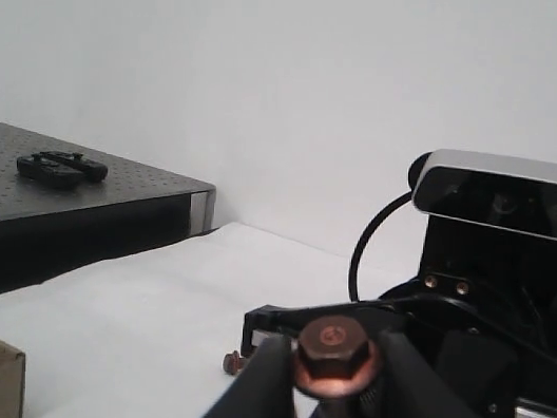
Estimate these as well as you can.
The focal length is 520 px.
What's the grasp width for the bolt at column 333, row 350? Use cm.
1.5 centimetres

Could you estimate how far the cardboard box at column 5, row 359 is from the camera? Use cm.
32.9 centimetres

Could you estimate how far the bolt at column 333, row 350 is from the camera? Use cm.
10.9 centimetres

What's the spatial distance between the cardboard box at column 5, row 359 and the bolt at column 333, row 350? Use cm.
30.4 centimetres

